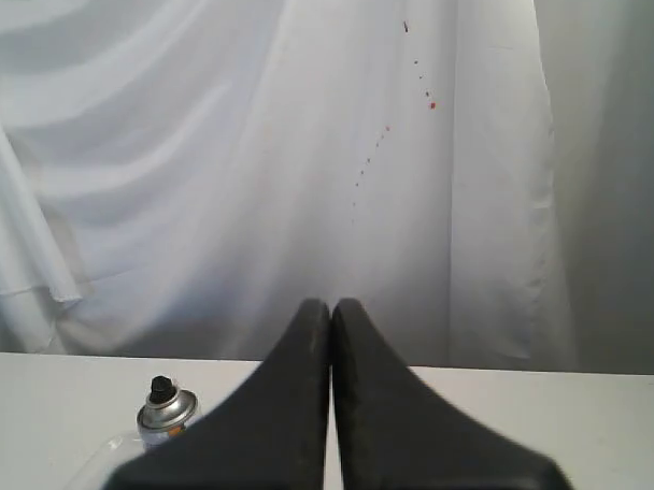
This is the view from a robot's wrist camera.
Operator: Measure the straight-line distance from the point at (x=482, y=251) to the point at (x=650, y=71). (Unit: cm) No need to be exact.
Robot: 34 cm
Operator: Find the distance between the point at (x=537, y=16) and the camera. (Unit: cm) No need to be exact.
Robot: 74 cm
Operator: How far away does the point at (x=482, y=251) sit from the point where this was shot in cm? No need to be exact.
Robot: 81 cm
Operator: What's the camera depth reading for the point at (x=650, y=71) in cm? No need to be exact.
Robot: 73 cm
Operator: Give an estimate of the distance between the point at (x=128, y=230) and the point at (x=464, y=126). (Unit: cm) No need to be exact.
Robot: 65 cm
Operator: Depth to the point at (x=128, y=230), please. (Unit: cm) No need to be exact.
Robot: 102 cm
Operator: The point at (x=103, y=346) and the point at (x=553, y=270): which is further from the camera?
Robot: the point at (x=103, y=346)
